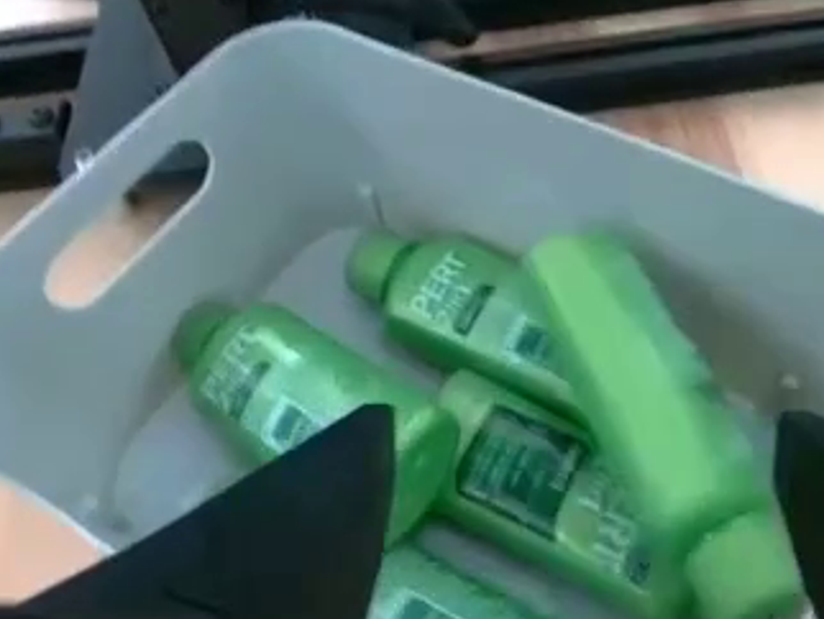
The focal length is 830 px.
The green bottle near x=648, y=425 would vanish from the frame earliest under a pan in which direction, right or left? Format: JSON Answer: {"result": "left"}
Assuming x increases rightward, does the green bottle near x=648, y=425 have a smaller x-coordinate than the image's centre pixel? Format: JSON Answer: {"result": "no"}
